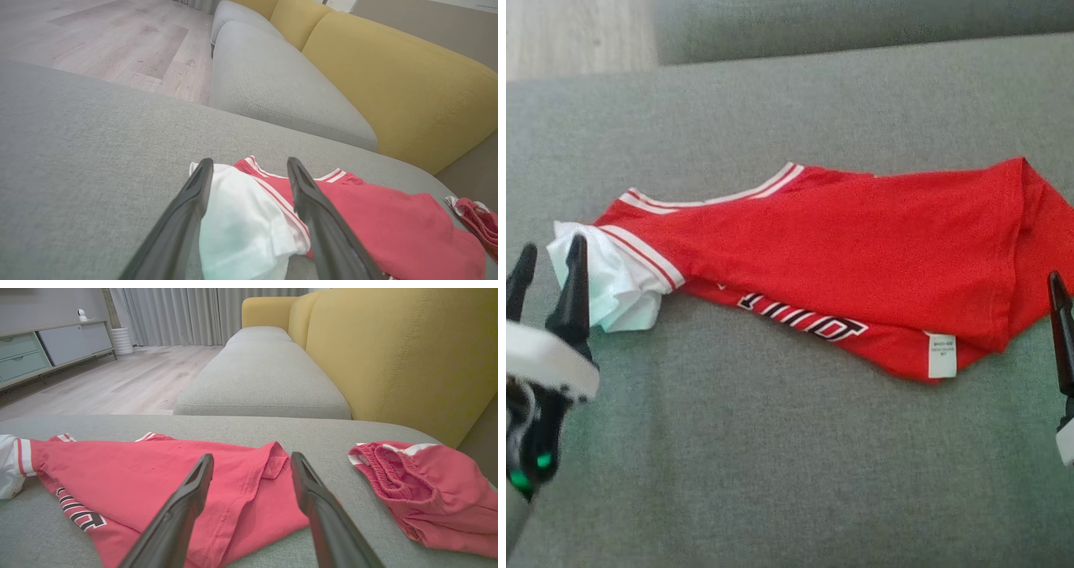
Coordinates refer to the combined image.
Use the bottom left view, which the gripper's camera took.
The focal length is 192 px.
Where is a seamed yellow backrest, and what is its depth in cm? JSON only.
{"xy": [408, 358], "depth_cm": 42.4}
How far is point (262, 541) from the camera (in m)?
0.18
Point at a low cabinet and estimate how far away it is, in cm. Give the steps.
Pixel: (47, 346)
Endpoints: (44, 327), (57, 368)
Apparent size = sqrt((57 - 44)^2 + (368 - 327)^2) = 43 px
Physical size: about 37.1 cm
Depth = focal length * physical size / apparent size = 192 * 37.1 / 43 = 165.7 cm
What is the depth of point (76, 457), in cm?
25.0
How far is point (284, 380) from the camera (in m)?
0.63
